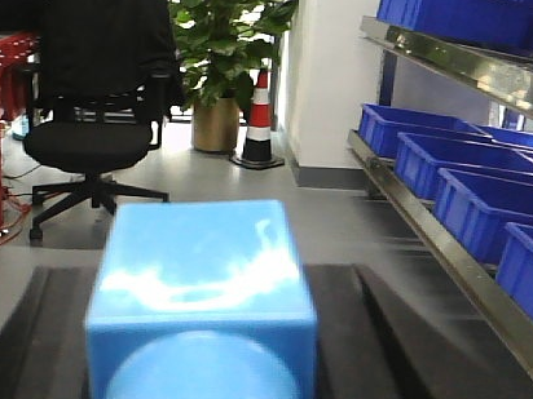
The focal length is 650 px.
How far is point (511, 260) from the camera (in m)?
1.49
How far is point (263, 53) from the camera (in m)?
3.23
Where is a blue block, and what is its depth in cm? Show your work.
Pixel: (202, 314)
Opposite edges: (87, 335), (316, 335)
Size in pixels = 316 - 87 = 229 px
Physical size ≈ 2.9 cm
Distance from the camera = focal length × physical size / size in pixels = 650 × 2.9 / 229 = 8.2 cm
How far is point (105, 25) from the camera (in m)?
2.67
